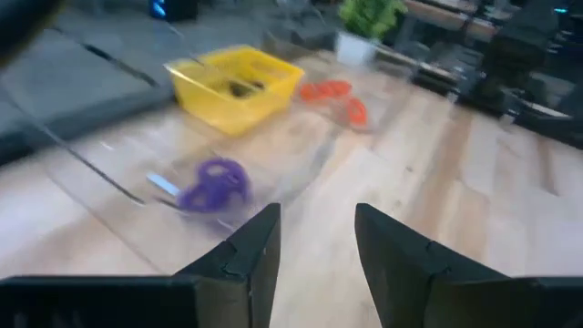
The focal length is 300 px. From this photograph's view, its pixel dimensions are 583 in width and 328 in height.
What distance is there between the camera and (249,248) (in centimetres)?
7.0

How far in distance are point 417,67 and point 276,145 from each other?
1.606 ft

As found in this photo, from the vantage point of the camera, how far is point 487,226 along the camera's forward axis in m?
0.336

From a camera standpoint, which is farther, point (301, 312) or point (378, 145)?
point (378, 145)

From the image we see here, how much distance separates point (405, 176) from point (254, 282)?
0.355 m

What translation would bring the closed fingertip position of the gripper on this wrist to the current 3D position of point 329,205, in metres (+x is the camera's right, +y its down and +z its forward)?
(0.028, 0.022, 0.207)

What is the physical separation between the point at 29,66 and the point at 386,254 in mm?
2839

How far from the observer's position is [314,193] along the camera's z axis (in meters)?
0.327

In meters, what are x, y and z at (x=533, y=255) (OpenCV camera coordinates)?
(0.258, 0.095, 0.314)

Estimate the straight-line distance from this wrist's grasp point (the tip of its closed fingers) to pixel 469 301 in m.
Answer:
0.064

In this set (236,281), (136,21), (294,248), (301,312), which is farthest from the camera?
(136,21)

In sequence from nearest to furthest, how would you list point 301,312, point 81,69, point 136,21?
point 301,312 → point 81,69 → point 136,21

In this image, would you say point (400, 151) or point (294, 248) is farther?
point (400, 151)

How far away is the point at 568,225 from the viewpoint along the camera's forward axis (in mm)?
364

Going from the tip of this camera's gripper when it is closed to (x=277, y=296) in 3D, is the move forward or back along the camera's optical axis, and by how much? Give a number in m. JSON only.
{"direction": "forward", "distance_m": 0.121}

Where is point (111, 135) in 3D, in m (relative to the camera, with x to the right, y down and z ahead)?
(-0.211, -0.037, 0.339)

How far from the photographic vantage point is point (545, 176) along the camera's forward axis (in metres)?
0.448

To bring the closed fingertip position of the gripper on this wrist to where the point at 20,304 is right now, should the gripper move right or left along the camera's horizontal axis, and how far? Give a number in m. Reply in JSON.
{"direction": "left", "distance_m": 0.044}

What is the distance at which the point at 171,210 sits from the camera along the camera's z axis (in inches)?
10.82

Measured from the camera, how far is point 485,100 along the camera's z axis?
59.2 centimetres

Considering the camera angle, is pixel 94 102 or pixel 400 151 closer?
pixel 94 102

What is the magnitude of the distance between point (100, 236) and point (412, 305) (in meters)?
0.257

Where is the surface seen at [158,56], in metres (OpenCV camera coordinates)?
(-1.205, -0.986, 2.625)

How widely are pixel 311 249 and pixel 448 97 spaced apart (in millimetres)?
525

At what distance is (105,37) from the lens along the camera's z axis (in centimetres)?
272.3

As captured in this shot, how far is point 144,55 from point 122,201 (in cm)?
279.9

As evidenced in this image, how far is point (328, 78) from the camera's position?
1.928 ft
